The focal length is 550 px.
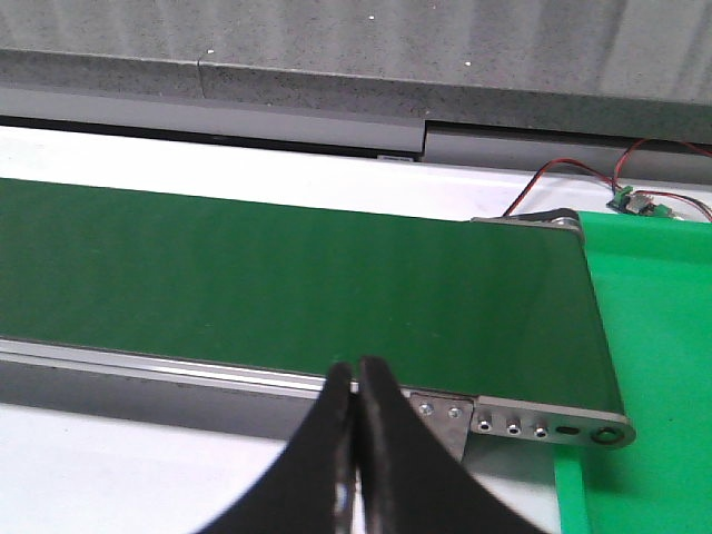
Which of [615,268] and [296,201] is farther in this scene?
[296,201]

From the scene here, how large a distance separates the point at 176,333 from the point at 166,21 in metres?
0.435

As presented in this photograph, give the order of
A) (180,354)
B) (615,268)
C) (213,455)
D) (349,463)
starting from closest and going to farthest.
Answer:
(349,463) < (180,354) < (213,455) < (615,268)

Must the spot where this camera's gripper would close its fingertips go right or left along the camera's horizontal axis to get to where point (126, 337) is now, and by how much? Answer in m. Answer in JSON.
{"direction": "left", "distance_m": 0.131}

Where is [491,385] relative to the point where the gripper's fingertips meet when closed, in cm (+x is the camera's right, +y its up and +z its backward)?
(7.1, -3.8, -17.5)

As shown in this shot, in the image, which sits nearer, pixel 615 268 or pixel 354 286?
pixel 354 286

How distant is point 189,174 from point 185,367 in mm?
298

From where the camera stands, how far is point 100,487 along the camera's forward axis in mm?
316

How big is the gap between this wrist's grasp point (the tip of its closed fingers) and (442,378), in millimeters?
188

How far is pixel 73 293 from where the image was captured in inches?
13.31

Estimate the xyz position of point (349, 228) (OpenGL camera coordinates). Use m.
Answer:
(-0.002, 0.018, -0.388)

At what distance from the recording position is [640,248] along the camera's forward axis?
1.494 ft

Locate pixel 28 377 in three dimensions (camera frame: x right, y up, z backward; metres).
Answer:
(-0.205, -0.078, -0.350)

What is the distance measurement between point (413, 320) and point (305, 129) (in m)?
0.314

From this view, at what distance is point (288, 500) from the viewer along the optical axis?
6.7 cm

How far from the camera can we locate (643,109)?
0.488 metres

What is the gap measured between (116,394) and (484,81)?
15.67 inches

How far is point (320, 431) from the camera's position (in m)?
0.084

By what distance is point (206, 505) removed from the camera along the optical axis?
0.309 m

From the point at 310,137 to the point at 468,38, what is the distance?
198 mm

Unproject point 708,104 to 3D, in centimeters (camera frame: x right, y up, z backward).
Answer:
(30.8, 13.0, -47.8)

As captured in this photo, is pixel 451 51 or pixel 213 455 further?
pixel 451 51

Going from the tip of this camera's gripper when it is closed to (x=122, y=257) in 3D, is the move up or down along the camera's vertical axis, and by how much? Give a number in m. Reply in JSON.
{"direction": "up", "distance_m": 0.030}

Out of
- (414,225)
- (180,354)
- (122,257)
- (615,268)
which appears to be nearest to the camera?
(180,354)

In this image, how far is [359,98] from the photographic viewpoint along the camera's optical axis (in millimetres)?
524

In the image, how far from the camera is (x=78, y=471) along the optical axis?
32.3cm

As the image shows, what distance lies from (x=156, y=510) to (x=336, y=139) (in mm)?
389
